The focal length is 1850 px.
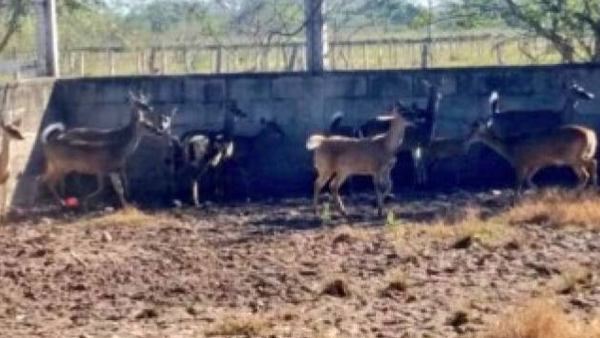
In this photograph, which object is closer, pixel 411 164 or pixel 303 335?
pixel 303 335

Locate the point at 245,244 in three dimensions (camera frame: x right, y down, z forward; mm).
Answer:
(-503, 690, 17017)

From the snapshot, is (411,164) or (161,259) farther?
(411,164)

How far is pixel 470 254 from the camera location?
1568 cm

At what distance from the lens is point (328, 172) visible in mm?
19722

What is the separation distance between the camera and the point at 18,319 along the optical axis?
13.0 meters

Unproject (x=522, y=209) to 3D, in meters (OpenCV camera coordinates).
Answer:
(2.22, 0.40, 18.30)

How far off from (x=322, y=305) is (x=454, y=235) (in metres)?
3.55

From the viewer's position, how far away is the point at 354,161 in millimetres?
19633

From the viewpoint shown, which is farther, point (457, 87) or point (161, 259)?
point (457, 87)

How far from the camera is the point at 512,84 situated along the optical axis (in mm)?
22136

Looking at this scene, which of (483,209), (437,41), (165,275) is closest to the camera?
(165,275)

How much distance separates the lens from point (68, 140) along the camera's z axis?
20978mm

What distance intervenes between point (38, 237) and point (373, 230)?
3201mm

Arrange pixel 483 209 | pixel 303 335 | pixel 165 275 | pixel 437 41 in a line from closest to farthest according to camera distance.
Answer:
pixel 303 335 < pixel 165 275 < pixel 483 209 < pixel 437 41

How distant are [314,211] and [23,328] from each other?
7.32 m

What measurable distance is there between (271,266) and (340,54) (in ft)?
25.1

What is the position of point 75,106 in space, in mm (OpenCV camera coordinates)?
(-2728, -763, 22562)

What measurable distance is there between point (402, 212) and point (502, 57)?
551 cm

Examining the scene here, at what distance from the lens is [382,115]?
22072mm

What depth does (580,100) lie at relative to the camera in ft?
71.1

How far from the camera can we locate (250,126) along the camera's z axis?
72.6 ft

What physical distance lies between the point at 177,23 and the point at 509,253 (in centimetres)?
832
